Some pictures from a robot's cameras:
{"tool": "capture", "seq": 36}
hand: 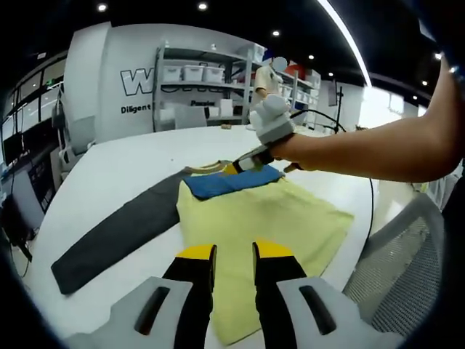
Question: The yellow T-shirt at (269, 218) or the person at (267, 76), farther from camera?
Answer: The person.

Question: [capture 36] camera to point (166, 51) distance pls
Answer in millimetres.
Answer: 1526 millimetres.

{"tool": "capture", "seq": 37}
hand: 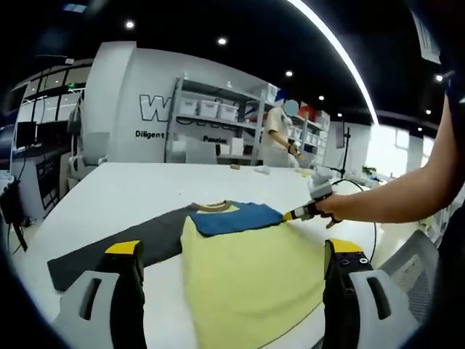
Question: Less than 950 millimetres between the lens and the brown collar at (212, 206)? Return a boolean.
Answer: True

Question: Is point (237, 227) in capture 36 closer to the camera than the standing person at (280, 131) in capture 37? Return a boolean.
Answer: True

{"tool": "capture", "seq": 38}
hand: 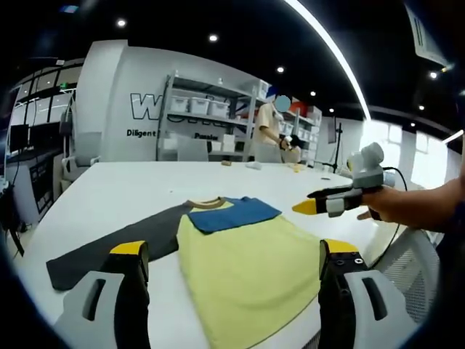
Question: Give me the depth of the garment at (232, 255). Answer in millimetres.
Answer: 280 millimetres.

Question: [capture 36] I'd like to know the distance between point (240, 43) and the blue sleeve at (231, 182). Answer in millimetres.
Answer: 3621 millimetres.

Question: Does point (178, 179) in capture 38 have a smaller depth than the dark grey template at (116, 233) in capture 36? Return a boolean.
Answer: False

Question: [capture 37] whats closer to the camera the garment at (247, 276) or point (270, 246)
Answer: The garment at (247, 276).

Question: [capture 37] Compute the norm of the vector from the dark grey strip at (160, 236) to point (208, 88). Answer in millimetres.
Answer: 2518 millimetres.

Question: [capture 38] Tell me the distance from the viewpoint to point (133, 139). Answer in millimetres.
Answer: 2107 millimetres.

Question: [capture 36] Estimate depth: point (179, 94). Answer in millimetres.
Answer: 2319 millimetres.

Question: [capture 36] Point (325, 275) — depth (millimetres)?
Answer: 169 millimetres.

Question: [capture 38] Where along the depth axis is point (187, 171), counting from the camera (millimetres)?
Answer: 861 millimetres.

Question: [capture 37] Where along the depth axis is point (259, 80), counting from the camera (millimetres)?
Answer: 3207 millimetres.

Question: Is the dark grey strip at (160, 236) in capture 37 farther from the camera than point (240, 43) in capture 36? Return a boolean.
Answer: False

